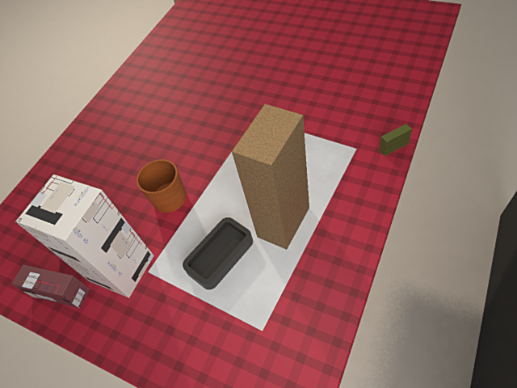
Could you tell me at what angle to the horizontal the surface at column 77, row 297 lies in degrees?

90

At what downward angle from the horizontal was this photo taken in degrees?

55

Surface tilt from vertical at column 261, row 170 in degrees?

0

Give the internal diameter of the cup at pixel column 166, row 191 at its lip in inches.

2.7

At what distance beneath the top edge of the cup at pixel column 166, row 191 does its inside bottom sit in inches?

2.6

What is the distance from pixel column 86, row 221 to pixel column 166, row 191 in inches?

7.5

